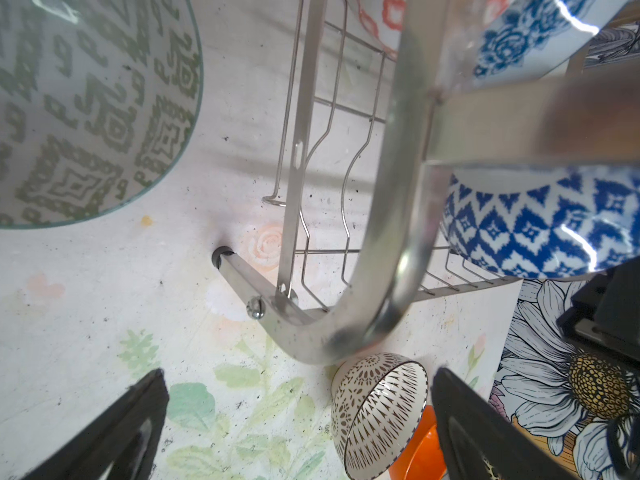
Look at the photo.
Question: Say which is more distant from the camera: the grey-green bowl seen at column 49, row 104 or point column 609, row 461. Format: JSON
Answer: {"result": "point column 609, row 461"}

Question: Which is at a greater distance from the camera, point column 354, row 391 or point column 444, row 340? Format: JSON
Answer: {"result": "point column 444, row 340"}

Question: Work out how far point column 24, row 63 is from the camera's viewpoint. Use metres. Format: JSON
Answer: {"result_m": 0.107}

